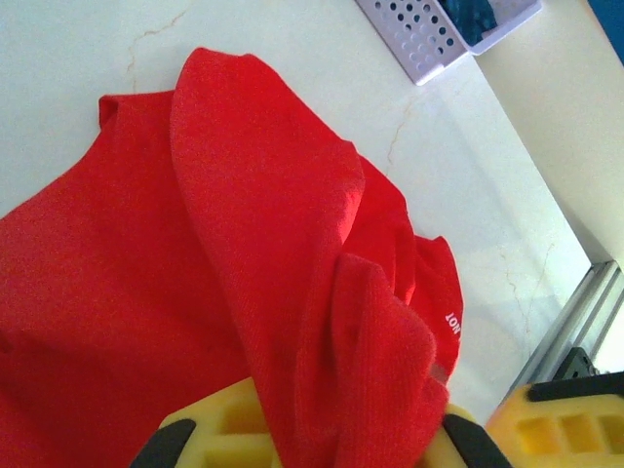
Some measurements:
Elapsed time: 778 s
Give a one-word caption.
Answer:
Folding
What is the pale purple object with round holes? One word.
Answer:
Basket
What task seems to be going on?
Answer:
A gripper with yellow fingers seems to be handling or folding a piece of red fabric.
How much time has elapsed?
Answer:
778 seconds
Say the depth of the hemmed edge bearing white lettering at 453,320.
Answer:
Measured from the camera, the hemmed edge bearing white lettering at 453,320 is 36 cm away.
